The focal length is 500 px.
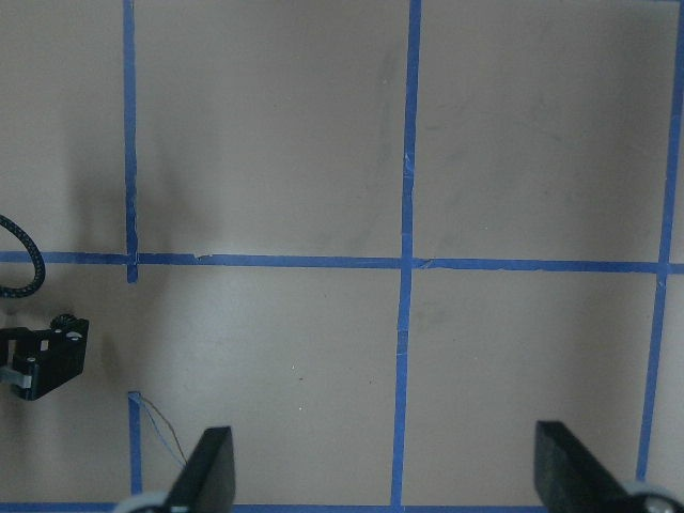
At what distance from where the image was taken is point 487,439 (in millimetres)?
473

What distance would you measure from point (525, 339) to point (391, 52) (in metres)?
0.284

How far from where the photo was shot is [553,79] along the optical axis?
0.434 m

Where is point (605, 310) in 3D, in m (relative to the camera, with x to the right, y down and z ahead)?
(0.242, 0.050, 0.460)

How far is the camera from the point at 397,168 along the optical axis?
440 mm

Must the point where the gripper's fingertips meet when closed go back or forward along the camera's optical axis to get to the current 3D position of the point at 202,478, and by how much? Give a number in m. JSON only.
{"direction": "back", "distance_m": 0.044}

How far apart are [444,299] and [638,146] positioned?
0.220 m

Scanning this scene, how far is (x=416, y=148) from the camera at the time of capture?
17.24 inches

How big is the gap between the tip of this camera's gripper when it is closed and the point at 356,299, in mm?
294

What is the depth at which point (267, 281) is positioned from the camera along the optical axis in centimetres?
44.9

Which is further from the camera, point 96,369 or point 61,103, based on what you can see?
point 96,369

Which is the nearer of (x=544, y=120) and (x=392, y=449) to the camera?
(x=544, y=120)

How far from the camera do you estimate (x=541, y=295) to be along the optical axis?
45.7 cm

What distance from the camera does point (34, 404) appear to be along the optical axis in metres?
0.457

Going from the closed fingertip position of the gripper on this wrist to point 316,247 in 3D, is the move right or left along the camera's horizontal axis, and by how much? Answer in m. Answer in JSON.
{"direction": "left", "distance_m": 0.036}

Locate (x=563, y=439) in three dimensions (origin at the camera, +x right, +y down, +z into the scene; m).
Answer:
(0.058, 0.048, 0.131)

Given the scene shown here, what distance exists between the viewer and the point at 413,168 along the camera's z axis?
44.0cm

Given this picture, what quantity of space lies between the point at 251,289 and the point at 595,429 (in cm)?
35.2

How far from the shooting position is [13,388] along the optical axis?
0.335 m

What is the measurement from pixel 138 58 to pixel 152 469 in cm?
37.3

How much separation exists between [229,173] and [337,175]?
95 mm

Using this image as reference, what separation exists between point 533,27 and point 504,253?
0.198m

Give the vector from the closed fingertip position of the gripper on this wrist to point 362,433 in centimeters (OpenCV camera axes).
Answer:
(0.6, 10.9, 30.9)

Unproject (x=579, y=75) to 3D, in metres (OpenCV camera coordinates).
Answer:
(0.206, -0.159, 0.434)
